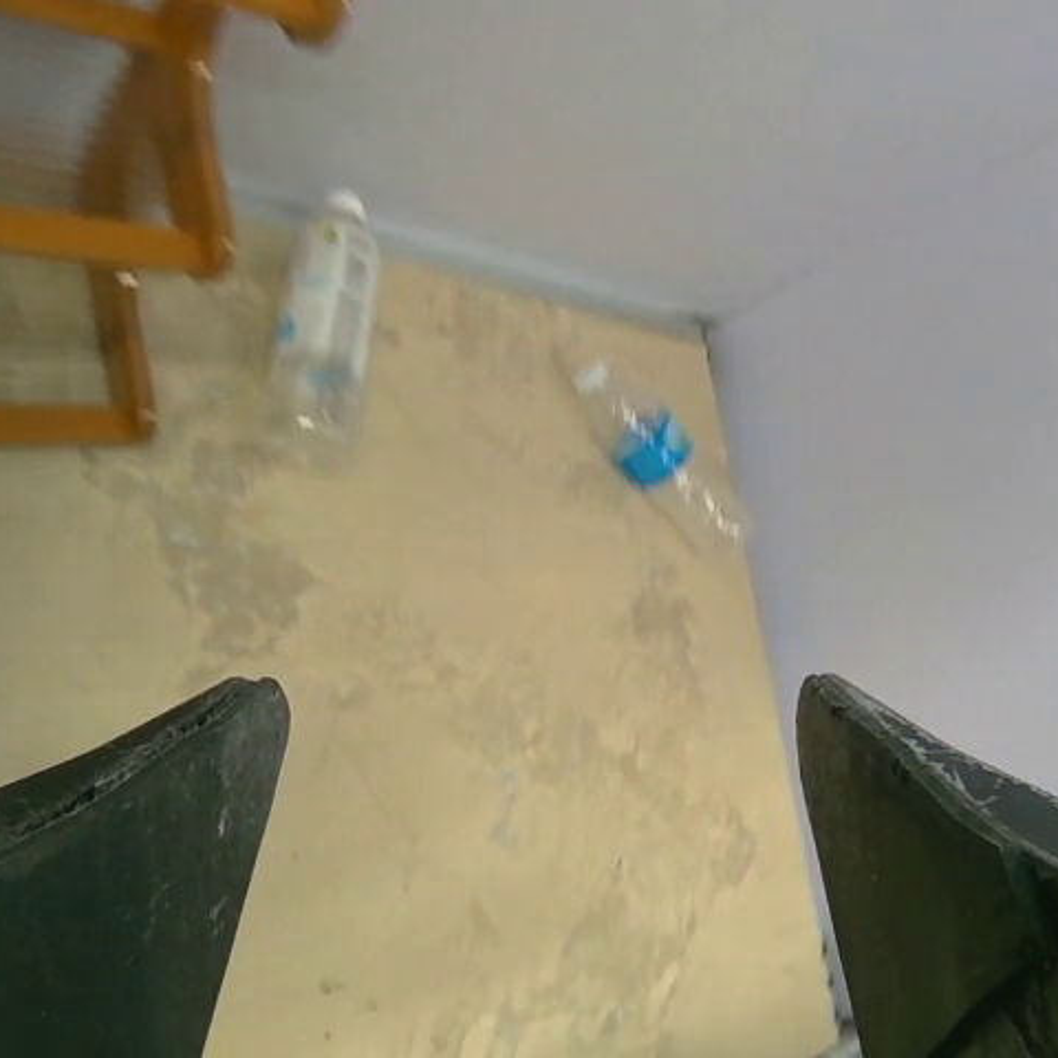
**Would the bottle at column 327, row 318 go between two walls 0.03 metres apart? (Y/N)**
N

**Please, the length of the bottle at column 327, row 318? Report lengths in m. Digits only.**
0.203

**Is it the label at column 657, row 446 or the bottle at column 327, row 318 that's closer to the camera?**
bottle

